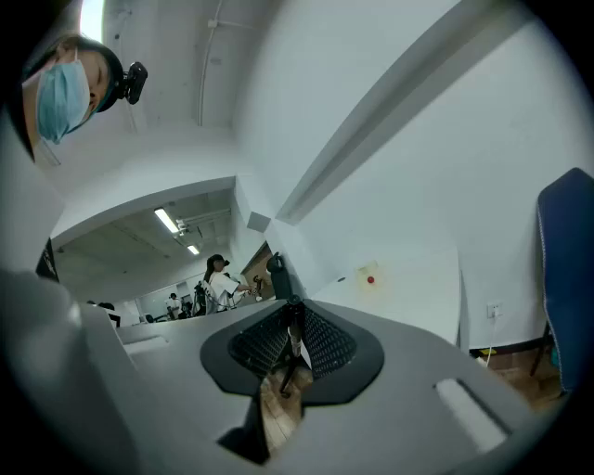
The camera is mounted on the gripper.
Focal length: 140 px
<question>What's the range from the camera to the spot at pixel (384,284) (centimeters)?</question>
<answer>55.0 centimeters</answer>
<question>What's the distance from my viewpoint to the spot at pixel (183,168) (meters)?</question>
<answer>1.219 meters</answer>
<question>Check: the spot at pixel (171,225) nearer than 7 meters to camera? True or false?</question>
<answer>true</answer>
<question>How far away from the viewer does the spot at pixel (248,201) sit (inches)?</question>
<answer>52.9 inches</answer>
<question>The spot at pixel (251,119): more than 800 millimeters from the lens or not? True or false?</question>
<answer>true</answer>
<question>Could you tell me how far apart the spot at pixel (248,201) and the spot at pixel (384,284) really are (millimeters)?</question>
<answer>1311 millimeters</answer>
